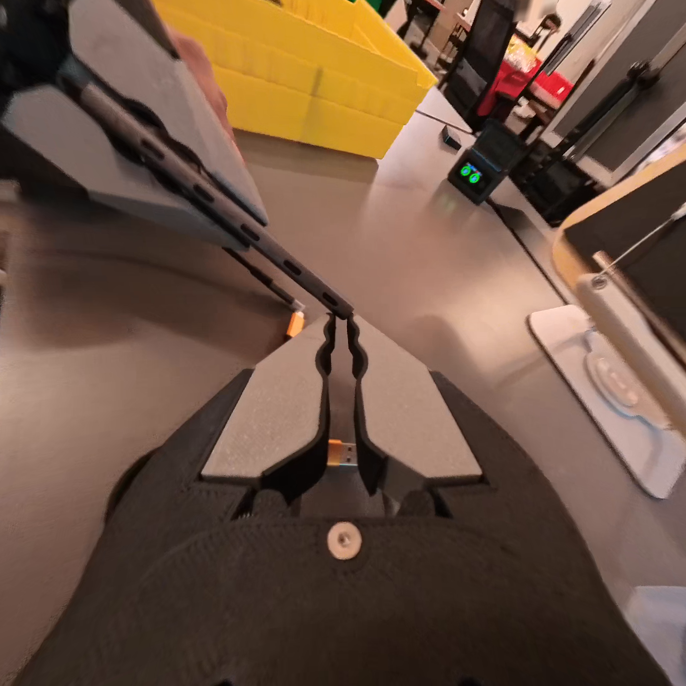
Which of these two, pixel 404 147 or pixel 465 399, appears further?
pixel 404 147

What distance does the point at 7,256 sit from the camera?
154mm

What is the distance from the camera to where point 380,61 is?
0.936ft

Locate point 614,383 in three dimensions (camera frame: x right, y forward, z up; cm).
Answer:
(33.1, 35.0, -4.9)

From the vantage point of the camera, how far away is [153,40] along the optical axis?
108mm

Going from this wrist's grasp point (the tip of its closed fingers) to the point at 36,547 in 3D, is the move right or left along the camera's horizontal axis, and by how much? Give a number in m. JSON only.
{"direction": "left", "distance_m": 0.116}

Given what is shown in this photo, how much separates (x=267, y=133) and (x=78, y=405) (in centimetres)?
31.0

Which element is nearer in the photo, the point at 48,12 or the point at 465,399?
the point at 465,399

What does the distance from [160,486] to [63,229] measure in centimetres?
19.8

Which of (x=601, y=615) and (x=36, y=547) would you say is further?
(x=36, y=547)

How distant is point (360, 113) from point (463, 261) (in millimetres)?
209

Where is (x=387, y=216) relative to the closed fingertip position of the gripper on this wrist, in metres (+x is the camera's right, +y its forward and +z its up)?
(0.054, 0.190, 0.136)

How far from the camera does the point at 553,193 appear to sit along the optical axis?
178.7cm

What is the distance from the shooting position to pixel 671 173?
0.817ft

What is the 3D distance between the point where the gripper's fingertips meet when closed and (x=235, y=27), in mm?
253

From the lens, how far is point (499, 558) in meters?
0.048

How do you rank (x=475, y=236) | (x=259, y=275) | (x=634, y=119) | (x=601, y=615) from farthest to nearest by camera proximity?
1. (x=634, y=119)
2. (x=475, y=236)
3. (x=259, y=275)
4. (x=601, y=615)

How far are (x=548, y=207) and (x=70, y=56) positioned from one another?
233.3cm

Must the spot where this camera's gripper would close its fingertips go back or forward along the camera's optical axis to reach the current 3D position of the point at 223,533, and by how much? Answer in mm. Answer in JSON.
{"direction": "back", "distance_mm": 102}

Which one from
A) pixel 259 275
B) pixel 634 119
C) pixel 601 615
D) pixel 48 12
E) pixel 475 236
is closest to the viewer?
pixel 601 615

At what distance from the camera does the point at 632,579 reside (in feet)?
0.747

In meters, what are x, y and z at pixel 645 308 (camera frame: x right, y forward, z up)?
(0.259, 0.247, 0.030)

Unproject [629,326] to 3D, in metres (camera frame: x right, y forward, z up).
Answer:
(0.236, 0.237, 0.014)

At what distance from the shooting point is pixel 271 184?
11.02 inches

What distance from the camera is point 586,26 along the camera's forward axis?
149.9 cm

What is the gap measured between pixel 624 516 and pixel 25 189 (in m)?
0.520

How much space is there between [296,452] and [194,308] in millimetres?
151
